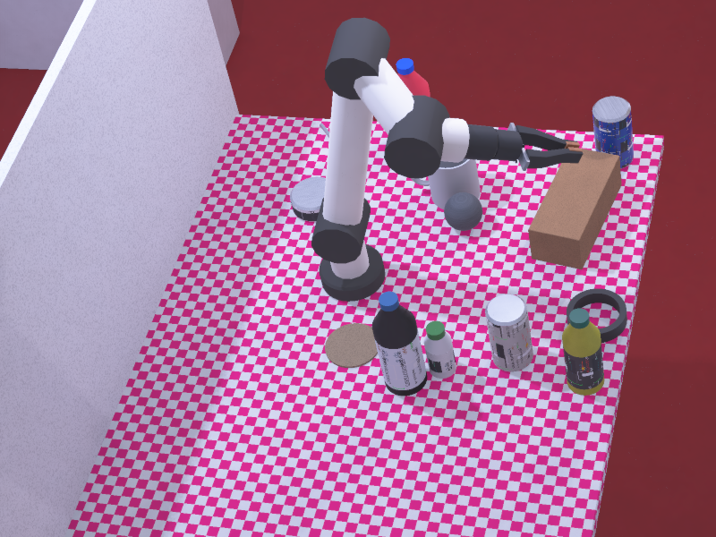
Q: Given 6 metres, is the can at pixel column 509, row 332 nearer the camera than that? Reply YES or NO.
A: YES
Q: Camera-to-bottle at pixel column 398, row 347 range?
A: 2.71 metres
Q: Are the camera and the coaster at pixel column 351, row 345 more than 5 metres apart? Reply YES or NO.
A: NO
Q: please estimate depth for the surface at column 570, row 200
A: 2.93 metres
Q: Tell me if the surface at column 245, row 484 is nearer to the camera than 1.6 metres. Reply YES or NO.
A: NO
